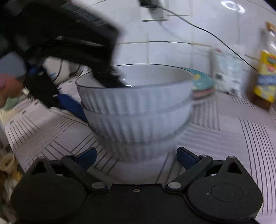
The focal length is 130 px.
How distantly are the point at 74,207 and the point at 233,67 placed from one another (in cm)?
39.8

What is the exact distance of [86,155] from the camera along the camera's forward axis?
0.107m

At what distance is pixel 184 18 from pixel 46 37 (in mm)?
370

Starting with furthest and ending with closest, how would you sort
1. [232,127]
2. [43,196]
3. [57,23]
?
[232,127], [57,23], [43,196]

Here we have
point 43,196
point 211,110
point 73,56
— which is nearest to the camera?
point 43,196

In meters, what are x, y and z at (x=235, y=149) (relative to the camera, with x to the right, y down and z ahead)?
(0.158, 0.051, 0.158)

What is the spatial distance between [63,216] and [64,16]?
12.1 centimetres

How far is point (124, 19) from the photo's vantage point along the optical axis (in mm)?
358

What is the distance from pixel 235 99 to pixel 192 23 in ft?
0.805

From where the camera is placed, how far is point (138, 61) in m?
0.440

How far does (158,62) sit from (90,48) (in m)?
0.358

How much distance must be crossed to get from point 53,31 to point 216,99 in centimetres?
33.9

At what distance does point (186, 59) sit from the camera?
0.358 m

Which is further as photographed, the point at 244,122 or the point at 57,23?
the point at 244,122

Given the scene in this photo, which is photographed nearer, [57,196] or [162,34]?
[57,196]

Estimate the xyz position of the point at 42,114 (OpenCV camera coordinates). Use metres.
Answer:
(-0.260, -0.010, 0.299)

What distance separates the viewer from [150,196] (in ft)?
0.162

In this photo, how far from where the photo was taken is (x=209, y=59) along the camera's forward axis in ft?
1.047

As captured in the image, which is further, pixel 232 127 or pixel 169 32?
pixel 169 32

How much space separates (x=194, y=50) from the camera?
32.8 centimetres

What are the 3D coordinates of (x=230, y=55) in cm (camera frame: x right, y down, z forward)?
(25.4, -16.8, 25.0)

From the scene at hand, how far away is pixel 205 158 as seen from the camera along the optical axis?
8.3cm

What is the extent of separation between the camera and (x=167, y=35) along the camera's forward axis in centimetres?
33.7
